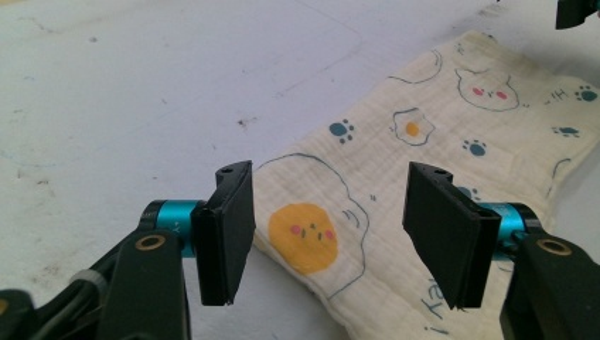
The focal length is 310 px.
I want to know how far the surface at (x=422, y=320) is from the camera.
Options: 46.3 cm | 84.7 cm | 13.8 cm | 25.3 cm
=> 13.8 cm
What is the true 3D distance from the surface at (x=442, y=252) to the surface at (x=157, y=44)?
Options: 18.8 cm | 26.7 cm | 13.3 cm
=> 26.7 cm
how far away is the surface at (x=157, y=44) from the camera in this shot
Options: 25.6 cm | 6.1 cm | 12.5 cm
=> 25.6 cm
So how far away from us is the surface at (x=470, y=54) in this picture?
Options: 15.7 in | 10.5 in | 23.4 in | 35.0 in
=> 10.5 in
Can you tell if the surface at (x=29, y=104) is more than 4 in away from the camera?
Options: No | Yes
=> Yes
